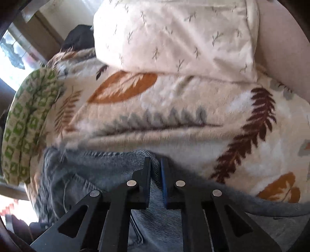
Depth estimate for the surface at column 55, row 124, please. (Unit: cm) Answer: 25.8
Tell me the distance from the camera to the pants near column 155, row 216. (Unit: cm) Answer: 10.0
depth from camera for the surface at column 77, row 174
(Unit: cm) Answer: 13.6
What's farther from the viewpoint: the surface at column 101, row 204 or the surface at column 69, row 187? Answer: surface at column 69, row 187
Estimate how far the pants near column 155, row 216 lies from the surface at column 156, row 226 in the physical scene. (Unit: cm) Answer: 1.2
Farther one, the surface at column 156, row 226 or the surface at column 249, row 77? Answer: surface at column 249, row 77
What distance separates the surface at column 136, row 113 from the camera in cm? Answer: 19.2
